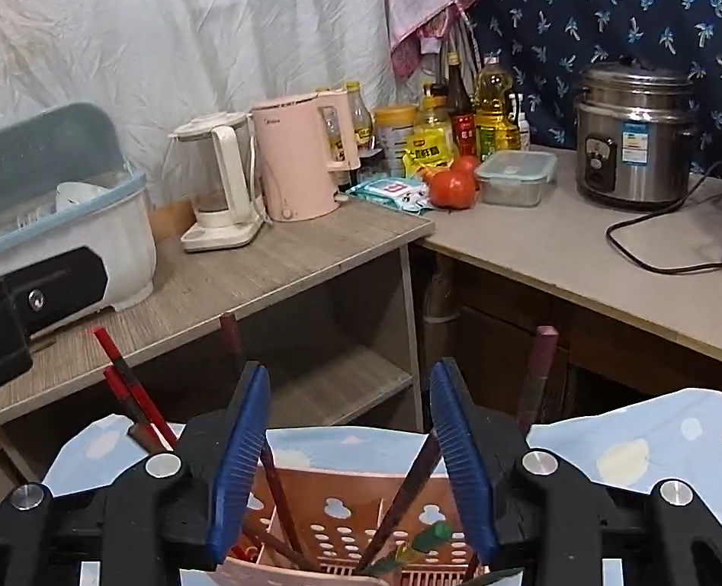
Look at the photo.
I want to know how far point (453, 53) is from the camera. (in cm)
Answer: 102.9
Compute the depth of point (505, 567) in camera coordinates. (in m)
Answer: 0.069
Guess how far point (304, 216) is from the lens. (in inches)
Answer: 35.3
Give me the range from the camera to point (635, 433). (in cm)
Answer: 37.5
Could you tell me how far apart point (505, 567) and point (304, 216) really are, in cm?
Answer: 86.0
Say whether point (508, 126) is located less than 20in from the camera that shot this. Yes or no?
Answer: no
